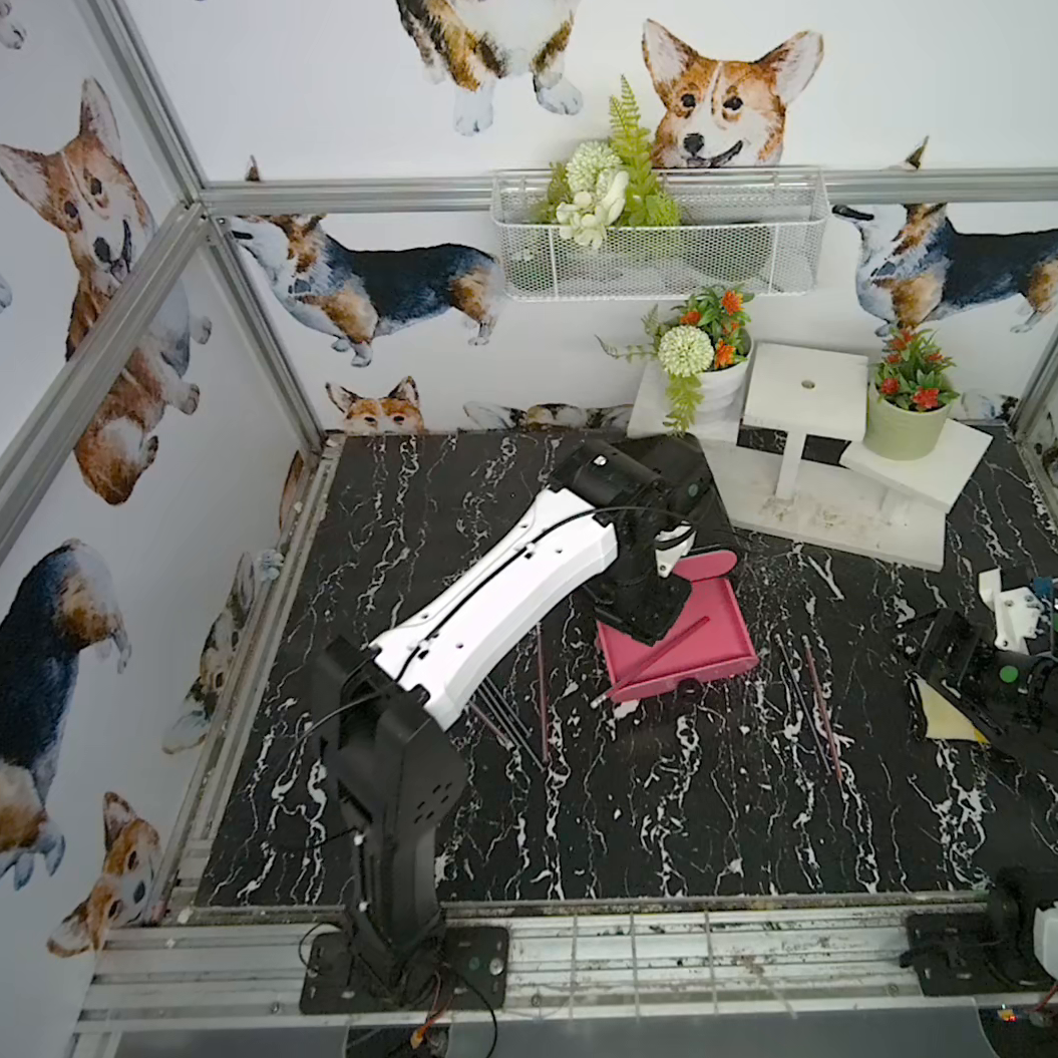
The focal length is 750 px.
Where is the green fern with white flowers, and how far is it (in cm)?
(602, 186), 80.1 cm
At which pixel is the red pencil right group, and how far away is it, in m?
(825, 722), 0.917 m
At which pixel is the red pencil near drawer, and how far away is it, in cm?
(541, 660), 97.5 cm
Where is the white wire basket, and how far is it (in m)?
(749, 220), 0.955 m
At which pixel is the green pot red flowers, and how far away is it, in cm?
(911, 391), 90.6 cm
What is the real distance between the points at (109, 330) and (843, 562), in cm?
93.1
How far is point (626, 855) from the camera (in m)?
0.827
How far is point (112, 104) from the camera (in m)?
0.810
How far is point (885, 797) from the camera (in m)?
0.863
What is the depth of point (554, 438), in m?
1.233
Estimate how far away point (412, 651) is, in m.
0.479
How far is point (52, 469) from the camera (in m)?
0.664
